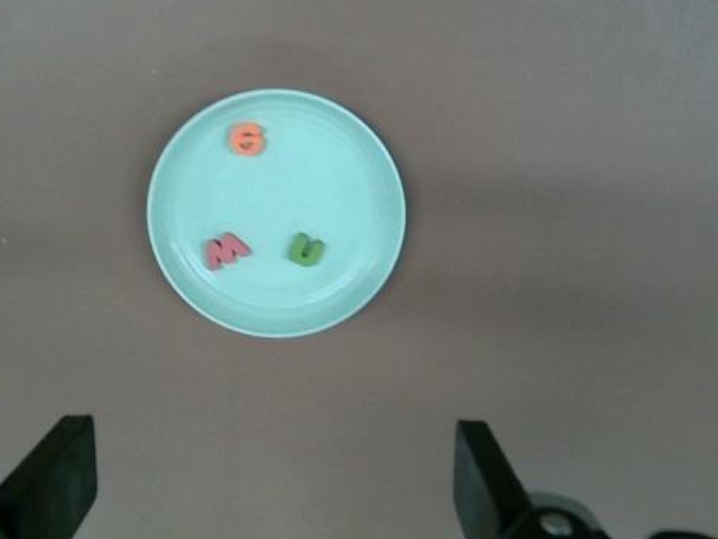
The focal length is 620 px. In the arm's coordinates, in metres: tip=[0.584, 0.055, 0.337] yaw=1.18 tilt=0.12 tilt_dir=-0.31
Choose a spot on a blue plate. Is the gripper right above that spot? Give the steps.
Blue plate: pixel (319, 179)
Where the gripper would land: (298, 189)
Offset right in the picture ≈ 0.016 m
Offset up in the picture ≈ 0.008 m
Picture right, in the arm's axes = (cos(yaw), sin(yaw)) = (cos(1.18), sin(1.18)) = (0.381, 0.925)
Picture up, in the arm's axes = (-sin(yaw), cos(yaw)) = (-0.925, 0.381)
Move = offset right × picture right + offset up × picture up = 0.016 × (0.381, 0.925) + 0.008 × (-0.925, 0.381) = (-0.001, 0.018) m
Target = tip + move = (0.584, 0.055) + (-0.001, 0.018) = (0.583, 0.073) m
Length of the move = √((-0.001)² + 0.018²) = 0.018 m
Lined up (within 0.02 m)? 0.018 < 0.02, so yes
